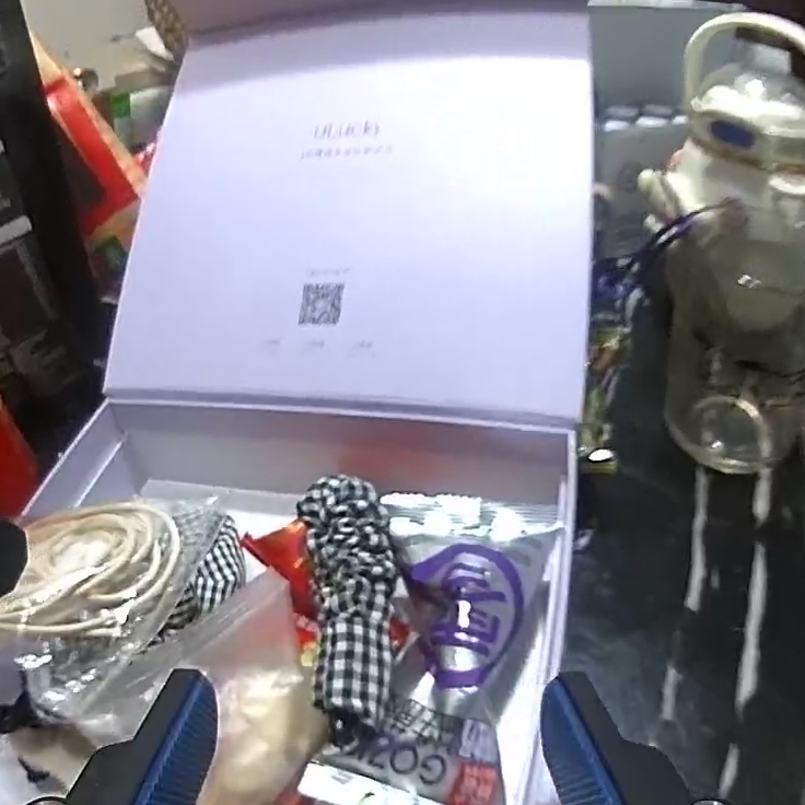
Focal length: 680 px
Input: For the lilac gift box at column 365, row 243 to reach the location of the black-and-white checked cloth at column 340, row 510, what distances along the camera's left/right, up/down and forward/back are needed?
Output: left 0.8 cm, then down 11.5 cm, then back 3.6 cm
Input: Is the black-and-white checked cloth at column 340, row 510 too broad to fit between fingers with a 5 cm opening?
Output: no
